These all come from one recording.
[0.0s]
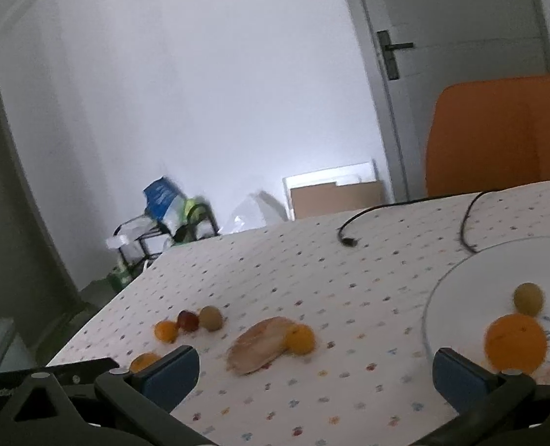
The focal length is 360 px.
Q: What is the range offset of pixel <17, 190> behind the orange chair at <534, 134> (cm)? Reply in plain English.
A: Depth difference is 170.2 centimeters.
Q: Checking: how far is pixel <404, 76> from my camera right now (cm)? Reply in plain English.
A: 150.6 centimeters from the camera.
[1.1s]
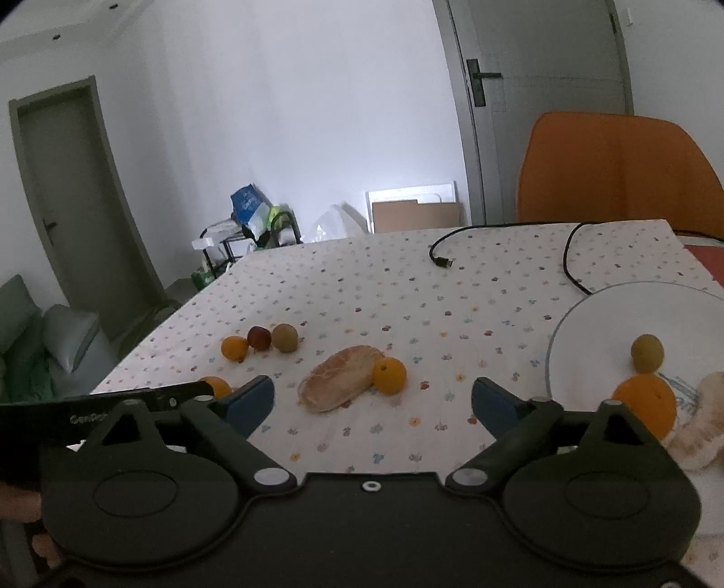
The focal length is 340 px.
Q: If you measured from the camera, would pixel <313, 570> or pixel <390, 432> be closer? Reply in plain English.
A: Going with pixel <313, 570>.
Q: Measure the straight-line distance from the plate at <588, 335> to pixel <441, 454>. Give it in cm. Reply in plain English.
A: Roughly 12.7 centimeters.
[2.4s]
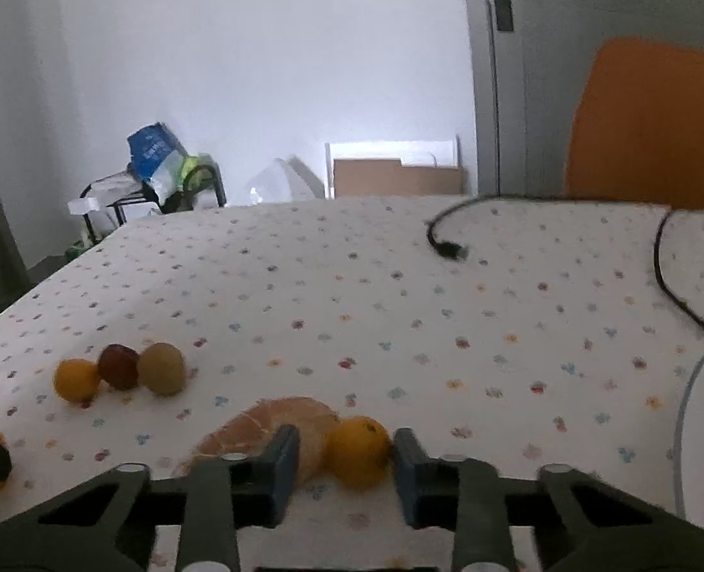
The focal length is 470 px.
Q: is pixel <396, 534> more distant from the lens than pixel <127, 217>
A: No.
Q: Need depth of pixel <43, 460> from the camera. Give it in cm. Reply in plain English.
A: 19.0 centimeters from the camera.
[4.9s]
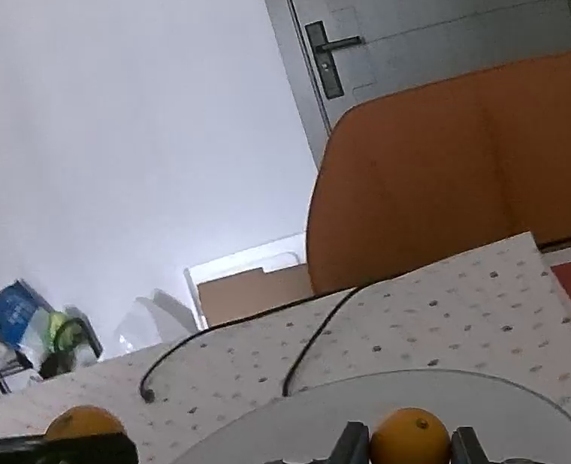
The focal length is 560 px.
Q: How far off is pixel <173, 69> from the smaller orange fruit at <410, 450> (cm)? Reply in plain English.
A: About 177.5 centimeters, straight-line.
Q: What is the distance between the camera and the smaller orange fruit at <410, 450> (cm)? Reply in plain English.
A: I'd say 11.9 centimeters.
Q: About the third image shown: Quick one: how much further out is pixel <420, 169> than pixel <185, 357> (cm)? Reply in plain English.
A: Just about 131.8 centimeters.
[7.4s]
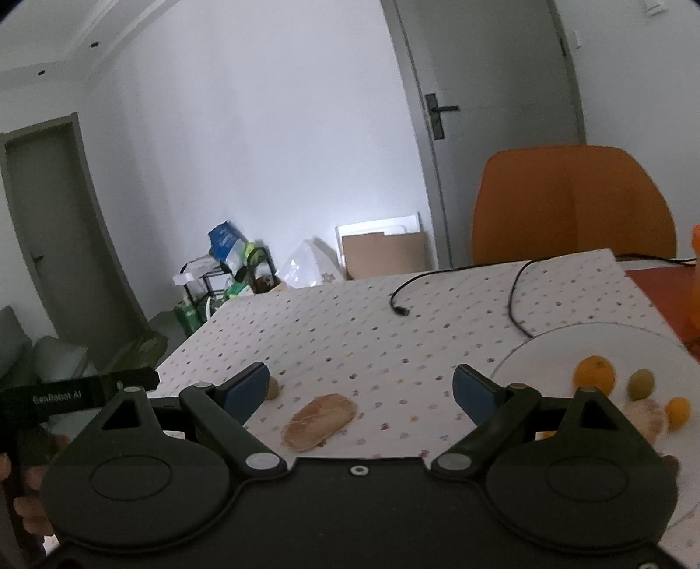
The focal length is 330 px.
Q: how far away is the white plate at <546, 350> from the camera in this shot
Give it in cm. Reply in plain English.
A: 25.2 centimeters.
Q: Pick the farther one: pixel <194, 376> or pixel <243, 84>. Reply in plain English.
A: Pixel <243, 84>, by depth.
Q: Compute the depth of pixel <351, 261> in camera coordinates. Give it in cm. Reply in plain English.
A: Approximately 182.8 centimeters.
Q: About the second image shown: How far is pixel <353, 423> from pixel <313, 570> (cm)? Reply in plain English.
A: Approximately 19.2 centimeters.
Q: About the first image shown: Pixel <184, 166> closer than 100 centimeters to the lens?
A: No.
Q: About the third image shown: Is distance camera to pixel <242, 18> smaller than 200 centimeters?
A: Yes.
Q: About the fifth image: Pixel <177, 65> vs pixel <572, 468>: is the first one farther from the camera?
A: Yes.
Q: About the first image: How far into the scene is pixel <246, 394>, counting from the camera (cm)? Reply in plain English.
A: 26.9 centimeters, roughly.
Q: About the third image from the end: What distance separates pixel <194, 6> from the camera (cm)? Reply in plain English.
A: It's 154.5 centimeters away.
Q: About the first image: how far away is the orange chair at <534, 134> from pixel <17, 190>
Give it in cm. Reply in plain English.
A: About 301.8 centimeters.
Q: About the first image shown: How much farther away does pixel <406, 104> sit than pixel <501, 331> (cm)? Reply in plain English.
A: About 136.1 centimeters further away.
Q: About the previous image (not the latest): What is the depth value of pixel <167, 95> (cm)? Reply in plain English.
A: Depth: 177.4 centimeters.
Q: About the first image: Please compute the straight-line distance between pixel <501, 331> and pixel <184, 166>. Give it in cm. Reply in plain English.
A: They're about 203.6 centimeters apart.
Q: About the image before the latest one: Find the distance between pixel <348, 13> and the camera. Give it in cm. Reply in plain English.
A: Approximately 158.7 centimeters.
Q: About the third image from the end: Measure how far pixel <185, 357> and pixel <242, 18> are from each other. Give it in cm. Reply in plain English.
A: About 167.2 centimeters apart.
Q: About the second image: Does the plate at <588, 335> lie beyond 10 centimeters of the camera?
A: Yes.
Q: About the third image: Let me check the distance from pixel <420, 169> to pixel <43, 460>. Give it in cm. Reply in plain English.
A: About 151.1 centimeters apart.
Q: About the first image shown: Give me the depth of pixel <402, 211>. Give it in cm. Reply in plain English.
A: It's about 50.3 centimeters away.
